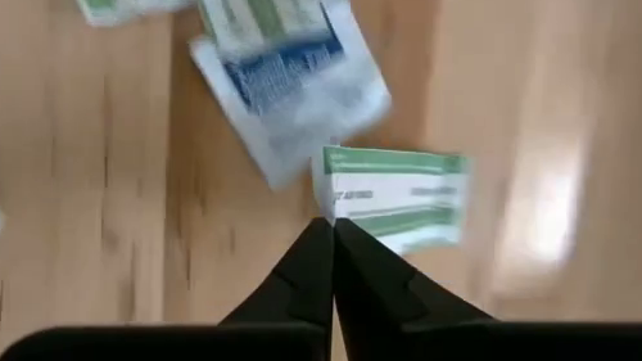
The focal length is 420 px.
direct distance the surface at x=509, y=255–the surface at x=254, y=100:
12.4 centimeters
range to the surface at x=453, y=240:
16.7 centimeters
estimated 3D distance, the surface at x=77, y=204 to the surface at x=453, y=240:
13.3 centimeters
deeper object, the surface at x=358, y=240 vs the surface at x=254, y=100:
the surface at x=254, y=100
